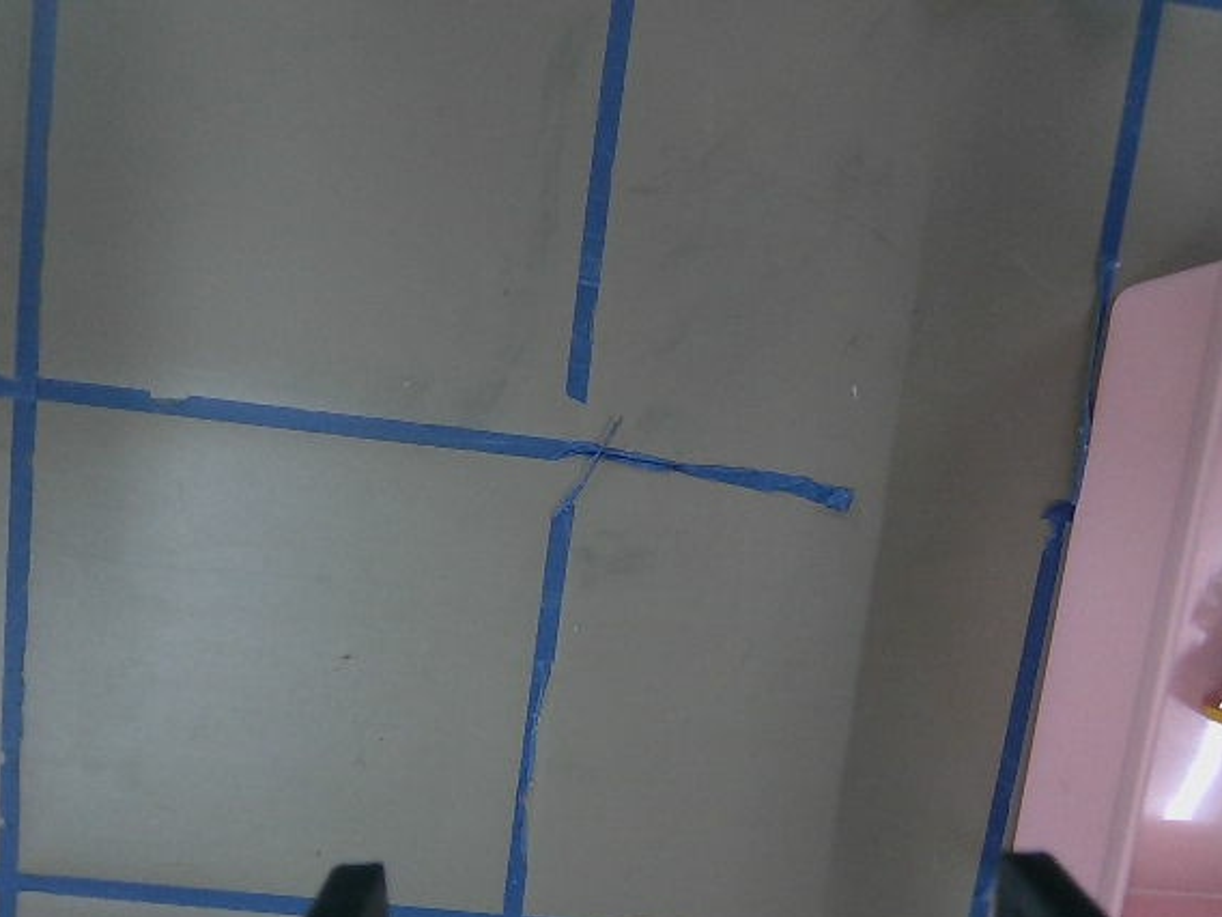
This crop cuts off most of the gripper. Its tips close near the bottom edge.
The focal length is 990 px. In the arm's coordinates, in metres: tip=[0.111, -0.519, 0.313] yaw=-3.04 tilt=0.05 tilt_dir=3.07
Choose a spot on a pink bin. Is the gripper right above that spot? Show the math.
Pink bin: at (1162, 808)
Going straight down, the gripper lands at: (607, 573)
Offset right in the image ≈ 0.281 m
Offset up in the image ≈ -0.129 m
Image right, in the arm's axes = (cos(yaw), sin(yaw)) = (cos(-3.04), sin(-3.04)) = (-0.995, -0.101)
Image up, in the arm's axes = (-sin(yaw), cos(yaw)) = (0.101, -0.995)
Move = offset right × image right + offset up × image up = 0.281 × (-0.995, -0.101) + (-0.129) × (0.101, -0.995) = (-0.293, 0.100) m
New position = tip + move = (0.111, -0.519) + (-0.293, 0.100) = (-0.182, -0.419) m
Length of the move = √((-0.293)² + 0.100²) = 0.310 m
Lined up (within 0.02 m)? 0.310 ≥ 0.02, so no
